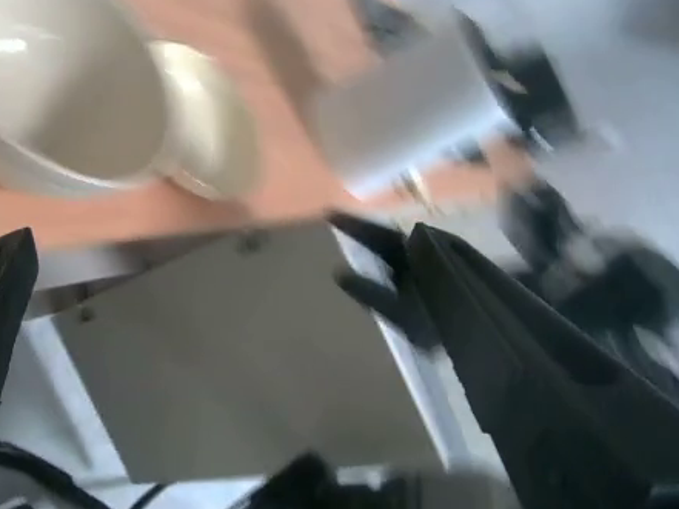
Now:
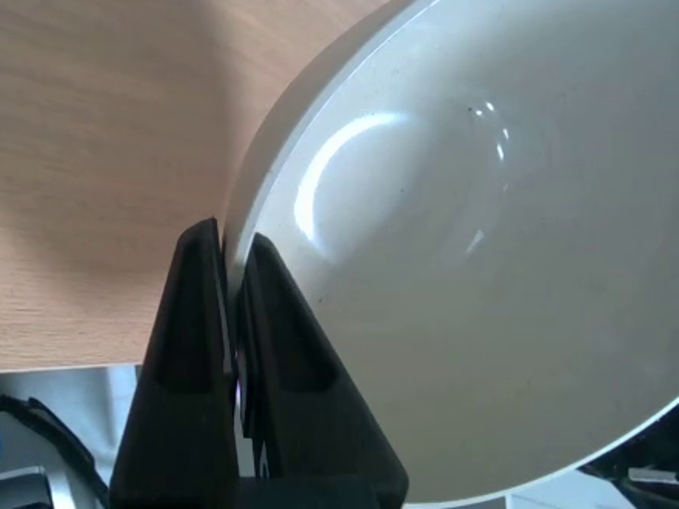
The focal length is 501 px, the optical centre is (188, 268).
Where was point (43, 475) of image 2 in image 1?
[26, 505]
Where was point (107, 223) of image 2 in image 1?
out of view
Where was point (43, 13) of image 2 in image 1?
out of view
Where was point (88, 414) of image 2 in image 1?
[54, 443]
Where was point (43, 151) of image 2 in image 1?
out of view
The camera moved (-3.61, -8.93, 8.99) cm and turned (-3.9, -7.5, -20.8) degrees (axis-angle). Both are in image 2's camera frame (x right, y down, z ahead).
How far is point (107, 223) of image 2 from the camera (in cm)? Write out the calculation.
Same point in image 1: out of view, so can't triangulate
Depth ~ 15.5 cm
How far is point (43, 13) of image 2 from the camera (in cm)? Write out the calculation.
Same point in image 1: out of view, so can't triangulate
Depth ~ 14.2 cm
